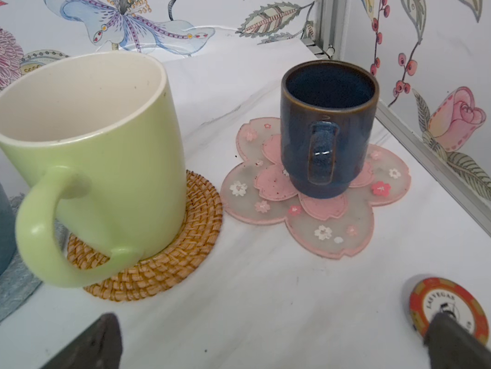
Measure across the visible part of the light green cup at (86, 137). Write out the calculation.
Actual size ≈ 11.8 cm
Endpoints: (67, 58), (119, 272)
Size in the image = √((119 − 67)² + (272 − 58)²) = 220 px
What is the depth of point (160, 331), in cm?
17.8
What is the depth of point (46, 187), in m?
0.122
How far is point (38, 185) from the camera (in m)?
0.124
